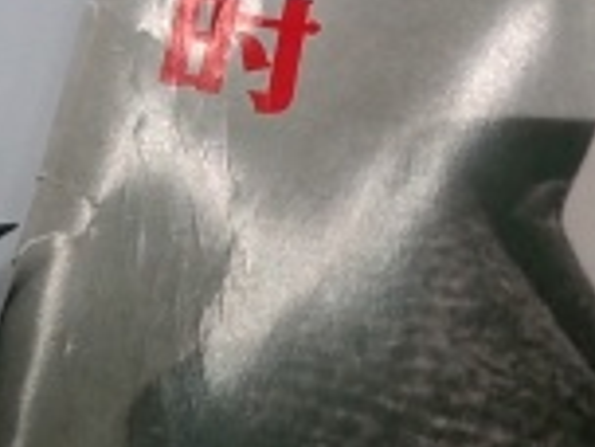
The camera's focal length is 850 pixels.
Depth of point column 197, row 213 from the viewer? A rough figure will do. 9 cm
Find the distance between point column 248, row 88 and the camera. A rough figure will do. 10 cm
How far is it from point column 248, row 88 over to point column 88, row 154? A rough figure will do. 2 cm
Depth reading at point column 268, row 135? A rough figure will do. 10 cm
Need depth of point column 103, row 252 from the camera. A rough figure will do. 9 cm
